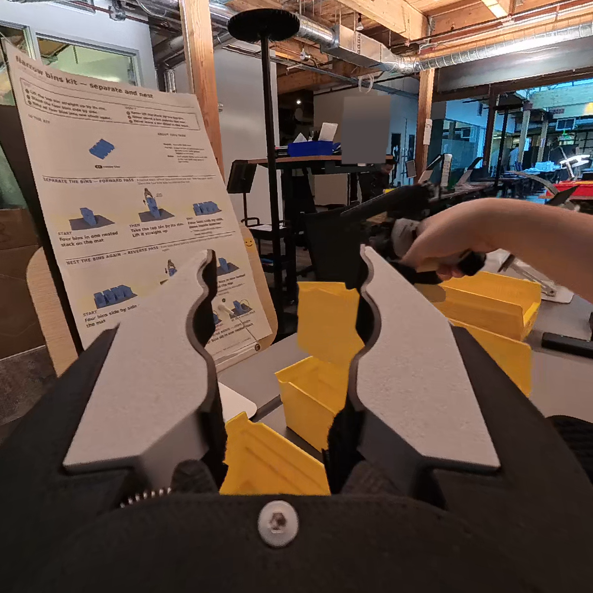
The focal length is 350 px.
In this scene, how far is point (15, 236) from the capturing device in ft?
7.160

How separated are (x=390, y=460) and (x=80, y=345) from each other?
44.1cm

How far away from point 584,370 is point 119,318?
2.919ft

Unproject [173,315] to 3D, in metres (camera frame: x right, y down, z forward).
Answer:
(-0.034, 0.005, 0.096)

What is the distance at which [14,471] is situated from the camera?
0.061 m

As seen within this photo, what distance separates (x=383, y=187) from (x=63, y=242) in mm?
4961

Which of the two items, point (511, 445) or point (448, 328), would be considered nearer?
point (511, 445)

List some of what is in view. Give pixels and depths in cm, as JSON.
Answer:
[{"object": "instruction sheet", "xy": [125, 189], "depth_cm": 47.1}, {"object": "yellow bin", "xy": [269, 458], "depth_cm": 45.6}]

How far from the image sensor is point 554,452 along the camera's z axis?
65 mm

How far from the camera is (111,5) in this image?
10.532 feet

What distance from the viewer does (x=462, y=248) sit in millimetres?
369

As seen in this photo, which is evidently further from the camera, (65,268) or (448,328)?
(65,268)

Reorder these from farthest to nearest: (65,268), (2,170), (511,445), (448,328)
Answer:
(2,170)
(65,268)
(448,328)
(511,445)

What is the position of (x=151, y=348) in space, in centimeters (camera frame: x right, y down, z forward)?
(-3.6, 1.2, 8.5)

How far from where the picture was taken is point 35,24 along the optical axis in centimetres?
289.7

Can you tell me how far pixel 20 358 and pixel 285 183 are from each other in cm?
226.5

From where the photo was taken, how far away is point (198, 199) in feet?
1.814

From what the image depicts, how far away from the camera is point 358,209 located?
464 millimetres
